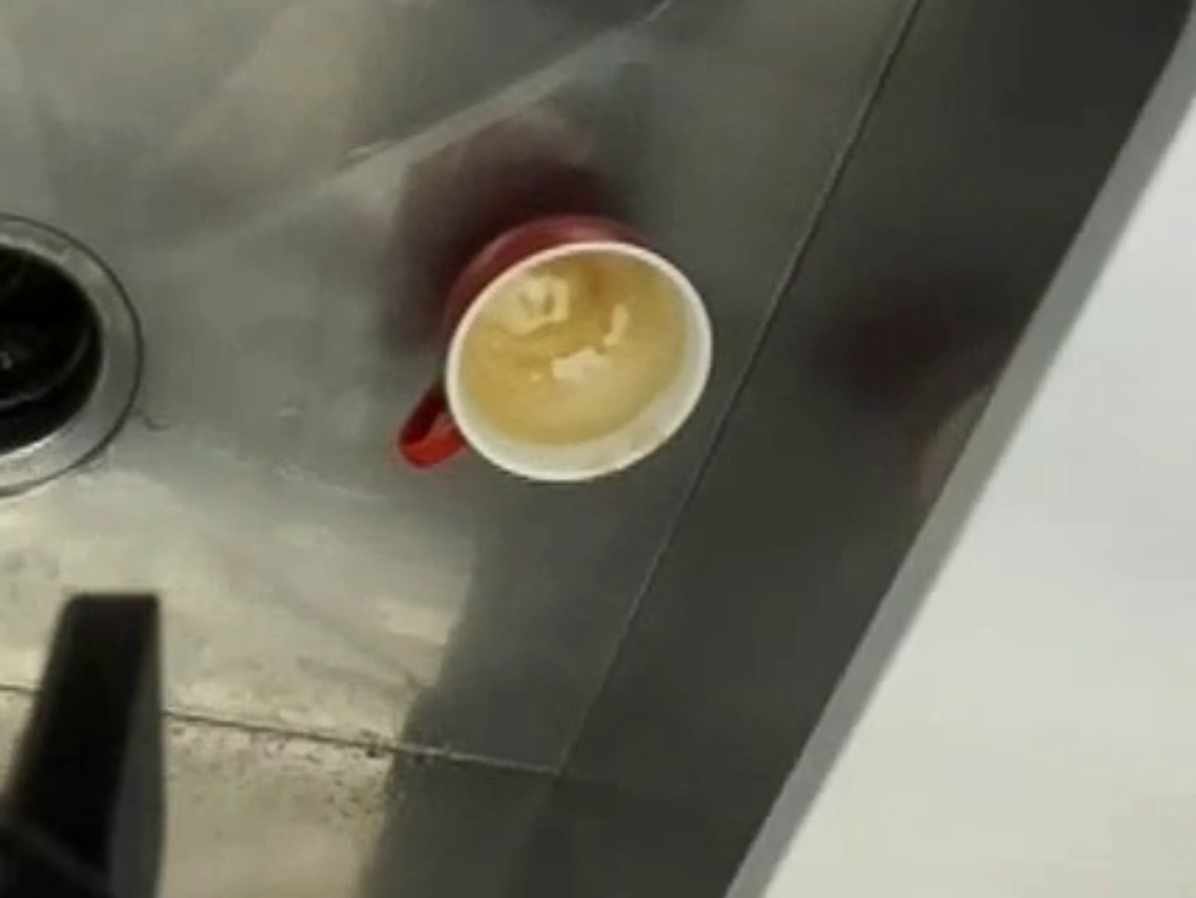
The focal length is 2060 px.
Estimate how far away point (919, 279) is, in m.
0.682
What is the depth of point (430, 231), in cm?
74.0
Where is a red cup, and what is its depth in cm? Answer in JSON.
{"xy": [579, 354], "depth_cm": 74.3}
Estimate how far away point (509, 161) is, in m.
0.729
